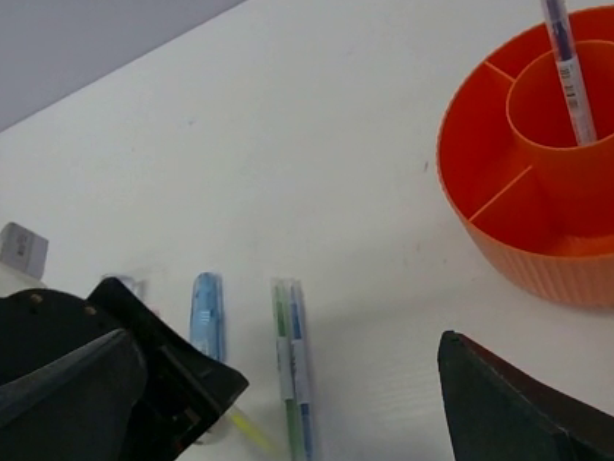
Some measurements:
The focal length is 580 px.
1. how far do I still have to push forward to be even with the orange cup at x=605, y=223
142 mm
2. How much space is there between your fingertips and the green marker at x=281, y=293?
305 mm
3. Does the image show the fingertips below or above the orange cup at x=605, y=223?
Below
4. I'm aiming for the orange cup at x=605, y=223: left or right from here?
Right
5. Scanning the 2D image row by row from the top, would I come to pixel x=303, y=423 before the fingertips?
No
